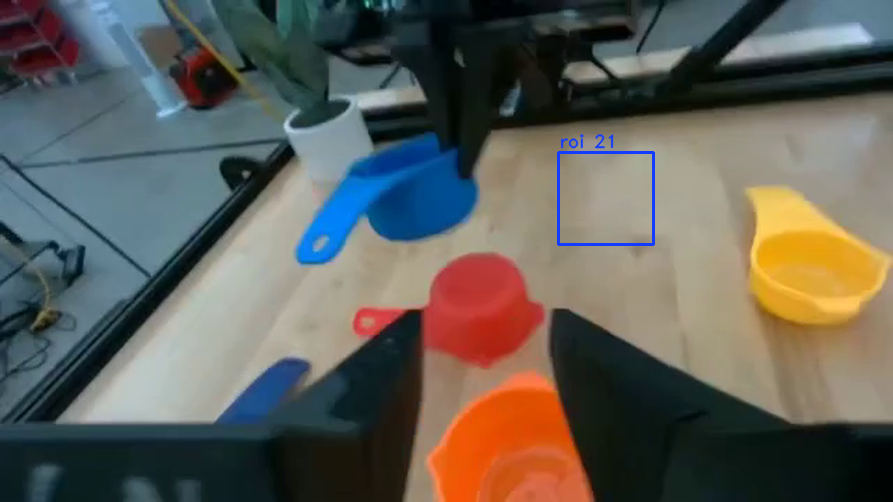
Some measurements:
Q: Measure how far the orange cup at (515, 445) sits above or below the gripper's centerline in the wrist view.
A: 138 mm down
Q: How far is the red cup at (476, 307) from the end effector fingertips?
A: 199 mm
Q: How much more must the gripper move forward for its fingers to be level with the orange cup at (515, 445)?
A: 113 mm
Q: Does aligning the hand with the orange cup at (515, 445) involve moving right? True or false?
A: true
